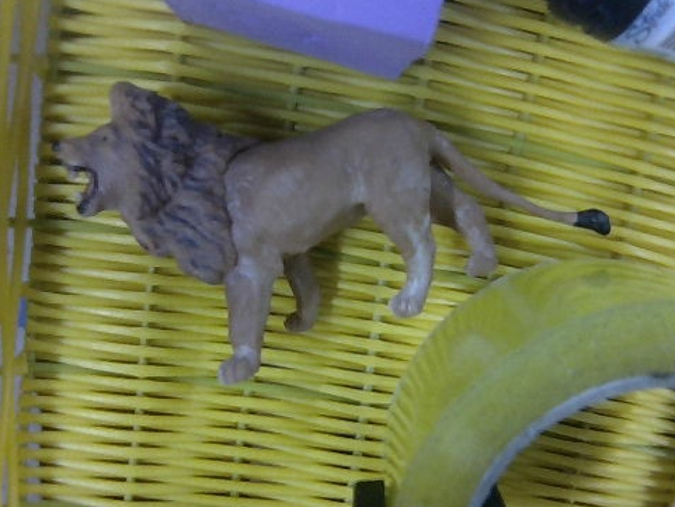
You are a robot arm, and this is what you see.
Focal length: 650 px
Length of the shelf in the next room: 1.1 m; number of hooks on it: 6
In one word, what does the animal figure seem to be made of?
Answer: Plastic
Distance of the surface at <246, 70> relative to the surface at <566, 351> in cm? Answer in a sentence.
Answer: The surface at <566, 351> and the surface at <246, 70> sit about 11.9 centimeters from each other.
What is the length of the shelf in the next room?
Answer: 1.1 m
Estimate depth: the toy lion near <303, 188>. (in cm) Answer in a sentence.
Answer: The distance between the lens and the toy lion near <303, 188> is 16.3 centimeters.
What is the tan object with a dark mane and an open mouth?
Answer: It is a toy lion.
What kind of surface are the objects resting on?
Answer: They are resting on a yellow woven surface, like a basket.
